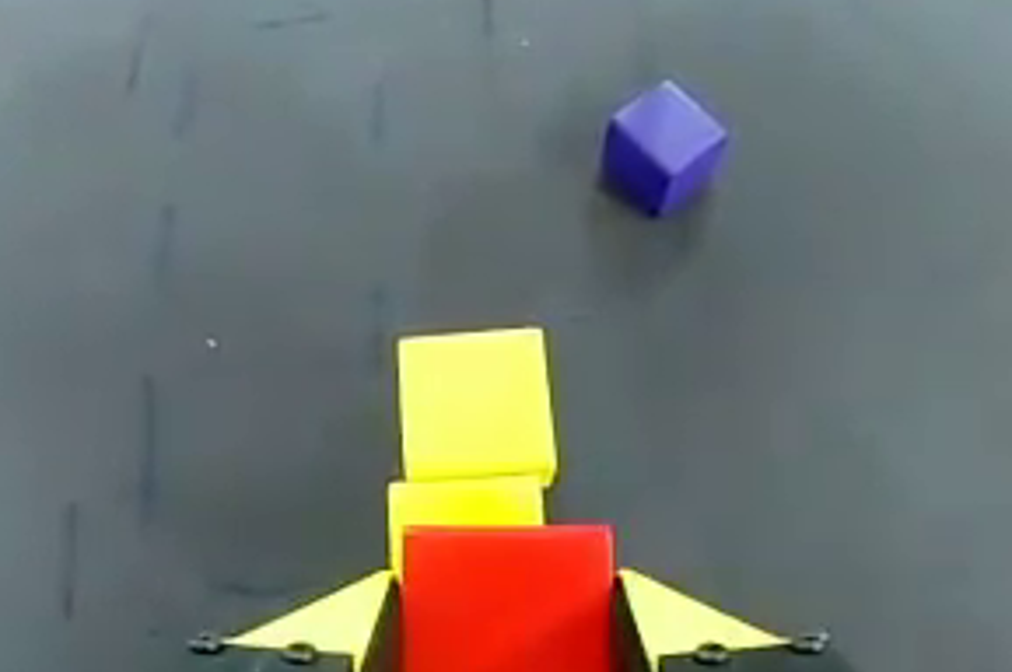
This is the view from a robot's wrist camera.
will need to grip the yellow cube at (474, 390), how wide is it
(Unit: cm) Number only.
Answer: 3.0
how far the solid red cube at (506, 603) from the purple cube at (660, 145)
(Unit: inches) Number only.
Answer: 6.9
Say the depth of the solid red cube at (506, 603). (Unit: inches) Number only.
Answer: 4.2
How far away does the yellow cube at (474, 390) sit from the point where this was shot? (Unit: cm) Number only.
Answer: 14.9
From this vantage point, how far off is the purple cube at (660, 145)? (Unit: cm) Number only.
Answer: 24.2
